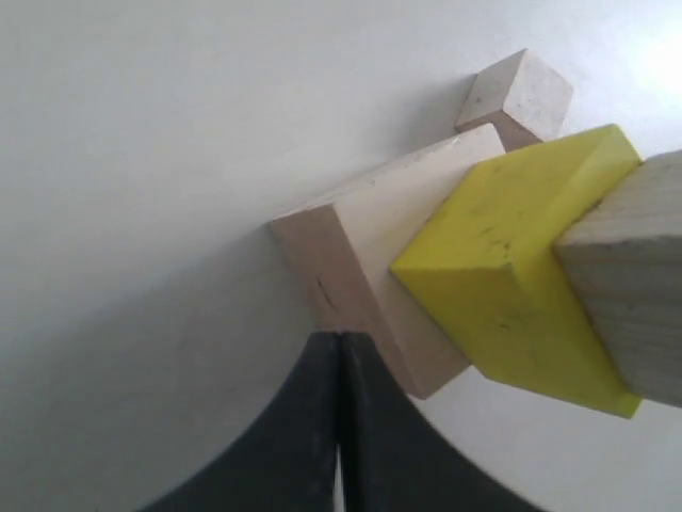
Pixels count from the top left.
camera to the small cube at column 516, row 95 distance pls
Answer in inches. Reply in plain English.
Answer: The small cube at column 516, row 95 sits about 11 inches away.
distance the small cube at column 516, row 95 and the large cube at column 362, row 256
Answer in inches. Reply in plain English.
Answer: I'd say 6 inches.
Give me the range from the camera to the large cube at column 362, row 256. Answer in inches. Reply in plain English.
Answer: Looks like 7 inches.
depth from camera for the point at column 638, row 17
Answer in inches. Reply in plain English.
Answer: Approximately 15 inches.
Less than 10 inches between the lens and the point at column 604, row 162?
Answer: yes
